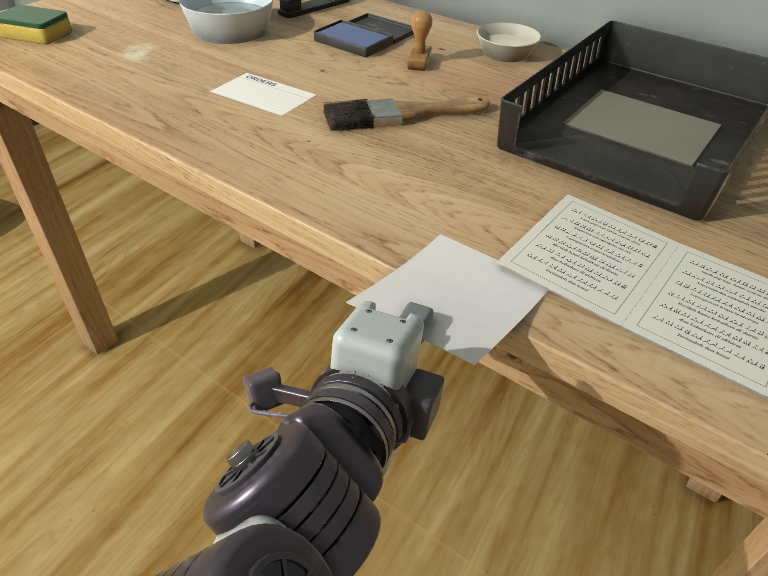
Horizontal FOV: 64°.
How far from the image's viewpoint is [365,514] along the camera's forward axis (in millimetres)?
316

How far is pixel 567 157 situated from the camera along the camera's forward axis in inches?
28.74

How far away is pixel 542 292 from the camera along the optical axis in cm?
55.6

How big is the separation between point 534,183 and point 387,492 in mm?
765

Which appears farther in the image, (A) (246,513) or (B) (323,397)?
(B) (323,397)

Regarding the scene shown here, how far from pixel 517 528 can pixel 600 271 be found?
76.7cm

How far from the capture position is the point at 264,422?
133.6cm

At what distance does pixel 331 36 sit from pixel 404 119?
28.5 centimetres

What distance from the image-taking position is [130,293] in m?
1.63

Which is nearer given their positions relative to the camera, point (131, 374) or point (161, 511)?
point (161, 511)

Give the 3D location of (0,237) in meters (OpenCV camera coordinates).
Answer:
(-1.125, -0.148, 1.788)

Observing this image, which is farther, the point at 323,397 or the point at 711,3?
the point at 711,3

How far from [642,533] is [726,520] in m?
0.18

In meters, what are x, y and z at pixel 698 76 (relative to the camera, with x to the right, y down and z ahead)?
(0.452, -0.304, 0.877)

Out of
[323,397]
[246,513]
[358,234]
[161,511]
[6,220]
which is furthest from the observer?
[6,220]

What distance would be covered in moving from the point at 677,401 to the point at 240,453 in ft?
1.11

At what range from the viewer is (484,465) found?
1271 mm

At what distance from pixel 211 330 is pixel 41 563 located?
61.2 centimetres

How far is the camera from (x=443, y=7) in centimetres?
110.9

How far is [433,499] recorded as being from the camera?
1.21 metres

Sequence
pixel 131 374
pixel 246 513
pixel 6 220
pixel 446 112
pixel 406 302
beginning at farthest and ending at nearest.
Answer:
pixel 6 220 → pixel 131 374 → pixel 446 112 → pixel 406 302 → pixel 246 513

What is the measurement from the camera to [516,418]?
1.36m

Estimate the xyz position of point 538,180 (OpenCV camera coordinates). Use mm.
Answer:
(177, -123, 698)
